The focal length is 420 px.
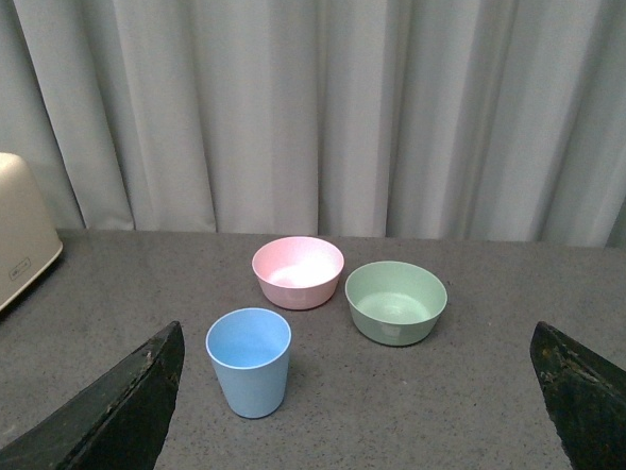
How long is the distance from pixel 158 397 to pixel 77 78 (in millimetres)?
620

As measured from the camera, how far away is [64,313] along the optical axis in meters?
0.538

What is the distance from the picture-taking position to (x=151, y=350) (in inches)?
3.35

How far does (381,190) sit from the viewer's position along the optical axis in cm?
67.2

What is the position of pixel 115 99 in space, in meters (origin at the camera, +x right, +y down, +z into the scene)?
(-0.290, -0.199, 0.618)

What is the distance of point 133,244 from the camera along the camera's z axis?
0.684 m

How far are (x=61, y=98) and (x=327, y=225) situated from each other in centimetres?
43.7

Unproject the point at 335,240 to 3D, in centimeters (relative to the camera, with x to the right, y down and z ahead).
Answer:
(3.7, 1.0, 69.4)

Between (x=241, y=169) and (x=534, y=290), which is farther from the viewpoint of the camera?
(x=241, y=169)

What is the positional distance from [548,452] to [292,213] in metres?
0.461

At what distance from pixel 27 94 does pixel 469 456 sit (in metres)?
0.711

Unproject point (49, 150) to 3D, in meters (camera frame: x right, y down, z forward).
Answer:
(-0.403, -0.129, 0.644)

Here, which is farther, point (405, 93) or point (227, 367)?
point (405, 93)

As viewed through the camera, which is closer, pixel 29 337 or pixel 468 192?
pixel 29 337

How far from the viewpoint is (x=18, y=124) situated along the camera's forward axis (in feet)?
2.023

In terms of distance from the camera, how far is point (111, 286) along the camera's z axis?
1.922 feet

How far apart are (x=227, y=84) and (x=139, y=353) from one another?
0.573 metres

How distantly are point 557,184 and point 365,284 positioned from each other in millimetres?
389

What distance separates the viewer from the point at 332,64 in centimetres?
59.7

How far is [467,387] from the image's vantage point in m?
0.434

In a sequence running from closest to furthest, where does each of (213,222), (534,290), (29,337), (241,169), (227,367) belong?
(227,367), (29,337), (534,290), (241,169), (213,222)

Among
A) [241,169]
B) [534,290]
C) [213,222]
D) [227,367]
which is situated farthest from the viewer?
[213,222]

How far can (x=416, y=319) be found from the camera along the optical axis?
1.697 ft
